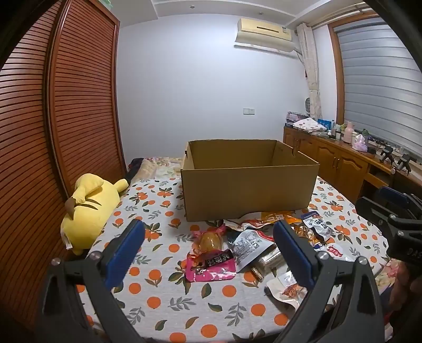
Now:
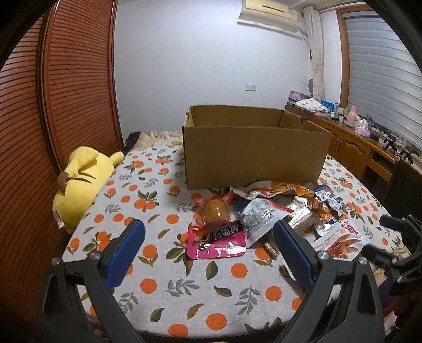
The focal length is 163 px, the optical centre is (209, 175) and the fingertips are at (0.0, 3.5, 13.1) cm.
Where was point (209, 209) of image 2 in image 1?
[204, 241]
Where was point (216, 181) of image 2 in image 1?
[212, 214]
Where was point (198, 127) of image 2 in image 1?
[196, 170]
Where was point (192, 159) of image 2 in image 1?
[190, 197]
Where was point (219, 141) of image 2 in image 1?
[213, 182]
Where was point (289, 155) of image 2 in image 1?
[278, 189]
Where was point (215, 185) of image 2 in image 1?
[211, 217]
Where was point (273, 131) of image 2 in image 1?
[263, 168]
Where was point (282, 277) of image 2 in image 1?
[267, 296]
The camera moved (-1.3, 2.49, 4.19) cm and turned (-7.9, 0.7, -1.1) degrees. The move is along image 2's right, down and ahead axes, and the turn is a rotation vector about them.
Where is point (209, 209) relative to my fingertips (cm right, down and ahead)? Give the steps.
Match in image 1: (204, 241)
Lens distortion: small
With the camera's turn undone = (204, 241) rotated by (7.9, -0.7, 1.1) degrees = (201, 216)
Shift in x = 201 - 209 = -8 px, too small to triangulate
Depth by eye ≈ 22.3 cm
Right of the camera = (x - centre x) * depth / focal length = (209 - 209) * 22.3 / 163 = 0.0 cm
Down from the camera = (y - centre y) * depth / focal length = (209 - 175) * 22.3 / 163 = 4.7 cm
Offset = (right, down, depth) - fingertips = (0.0, 4.7, 22.3) - (0.0, 3.5, 13.1) = (0.0, 1.2, 9.2) cm
Between the fingers? no
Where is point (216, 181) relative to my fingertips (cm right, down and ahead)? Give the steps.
Match in image 1: (212, 214)
Lens distortion: too large to triangulate
Depth by eye ≈ 30.5 cm
Right of the camera = (x - centre x) * depth / focal length = (216 - 209) * 30.5 / 163 = 1.3 cm
Down from the camera = (y - centre y) * depth / focal length = (181 - 175) * 30.5 / 163 = 1.1 cm
Offset = (right, down, depth) - fingertips = (1.3, 1.1, 30.5) - (0.0, 3.5, 13.1) = (1.3, -2.4, 17.4) cm
Between the fingers? no
